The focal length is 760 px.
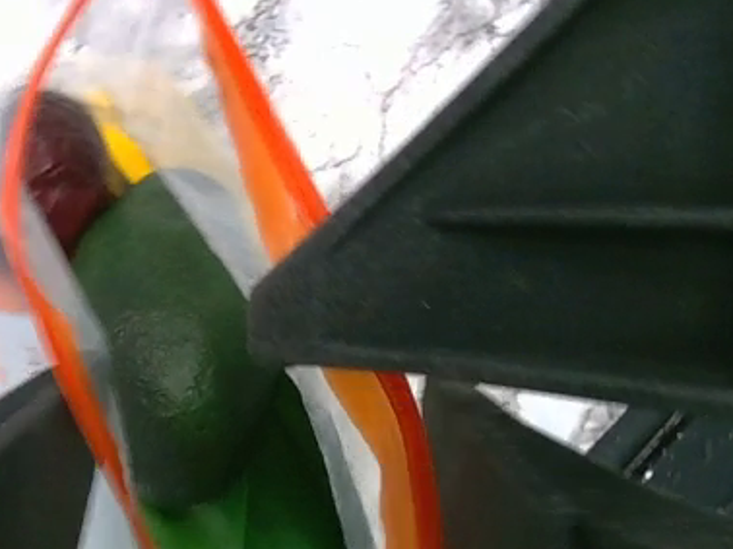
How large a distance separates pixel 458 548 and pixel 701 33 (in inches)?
3.12

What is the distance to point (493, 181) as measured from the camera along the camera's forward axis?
0.111m

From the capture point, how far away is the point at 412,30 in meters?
0.394

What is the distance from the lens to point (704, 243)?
0.104 meters

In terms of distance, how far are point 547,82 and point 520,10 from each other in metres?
0.324

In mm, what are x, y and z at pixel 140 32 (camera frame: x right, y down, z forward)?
(-112, -120, 367)

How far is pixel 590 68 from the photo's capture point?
10.6cm

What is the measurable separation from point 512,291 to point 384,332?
2.0cm

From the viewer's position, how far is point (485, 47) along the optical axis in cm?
40.1

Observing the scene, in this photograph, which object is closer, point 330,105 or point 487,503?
point 487,503

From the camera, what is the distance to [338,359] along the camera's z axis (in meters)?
0.120

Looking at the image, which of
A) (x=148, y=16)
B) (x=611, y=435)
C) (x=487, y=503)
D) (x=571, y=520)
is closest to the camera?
(x=571, y=520)

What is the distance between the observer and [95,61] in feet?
1.186

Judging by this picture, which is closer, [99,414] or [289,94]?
[99,414]

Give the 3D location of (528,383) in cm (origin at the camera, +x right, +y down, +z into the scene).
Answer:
(2.3, 1.5, 11.0)

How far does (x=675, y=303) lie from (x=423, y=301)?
0.112ft

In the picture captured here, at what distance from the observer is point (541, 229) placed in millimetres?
110

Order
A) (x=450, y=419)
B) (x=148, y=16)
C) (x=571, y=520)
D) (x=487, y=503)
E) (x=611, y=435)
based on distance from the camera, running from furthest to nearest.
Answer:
(x=611, y=435) → (x=148, y=16) → (x=450, y=419) → (x=487, y=503) → (x=571, y=520)

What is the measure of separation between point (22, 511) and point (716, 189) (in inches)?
4.03

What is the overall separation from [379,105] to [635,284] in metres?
0.294

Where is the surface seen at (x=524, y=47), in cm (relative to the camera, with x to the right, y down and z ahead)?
(2.1, -3.0, 10.4)

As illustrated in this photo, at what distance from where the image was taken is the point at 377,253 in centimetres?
11.6
